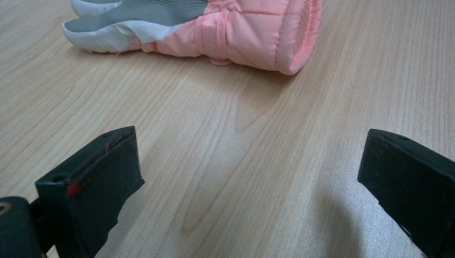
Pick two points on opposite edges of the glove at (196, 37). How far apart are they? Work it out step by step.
True size: about 18.5 cm
Edge pixels: (67, 37), (316, 37)
Size in pixels = 316 - 67 = 249 px
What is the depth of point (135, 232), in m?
0.11
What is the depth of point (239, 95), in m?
0.15
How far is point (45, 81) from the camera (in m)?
0.18
